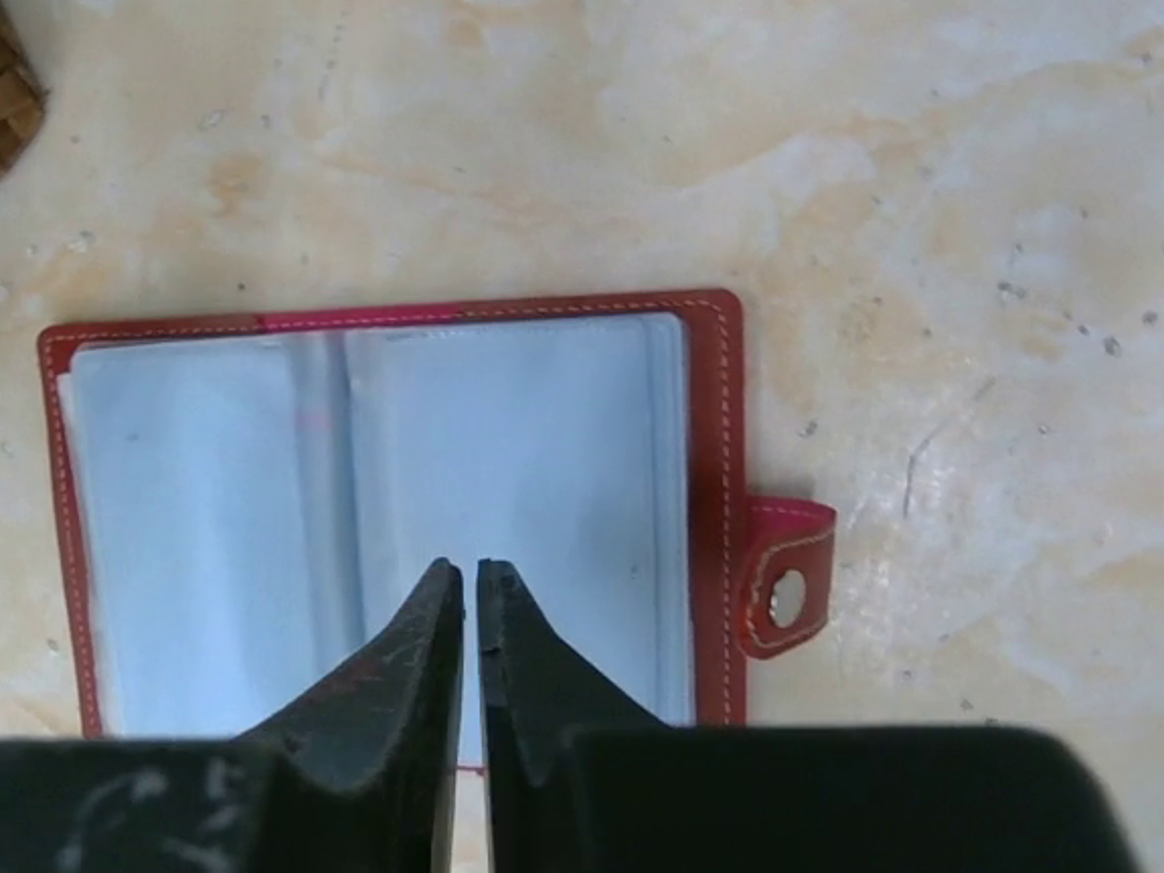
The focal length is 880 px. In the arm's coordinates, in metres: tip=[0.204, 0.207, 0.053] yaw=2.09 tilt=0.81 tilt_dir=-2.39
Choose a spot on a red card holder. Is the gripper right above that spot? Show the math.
Red card holder: pixel (762, 628)
Going straight down, the gripper lands at: (512, 540)
Offset right in the image ≈ 0.048 m
Offset up in the image ≈ -0.008 m
Image right, in the arm's axes = (cos(yaw), sin(yaw)) = (cos(2.09), sin(2.09)) = (-0.496, 0.868)
Image up, in the arm's axes = (-sin(yaw), cos(yaw)) = (-0.868, -0.496)
Move = offset right × image right + offset up × image up = 0.048 × (-0.496, 0.868) + (-0.008) × (-0.868, -0.496) = (-0.017, 0.046) m
Goal = tip + move = (0.204, 0.207) + (-0.017, 0.046) = (0.187, 0.253) m
Distance to move = √((-0.017)² + 0.046²) = 0.049 m
Lined up (within 0.02 m)? 0.049 ≥ 0.02, so no
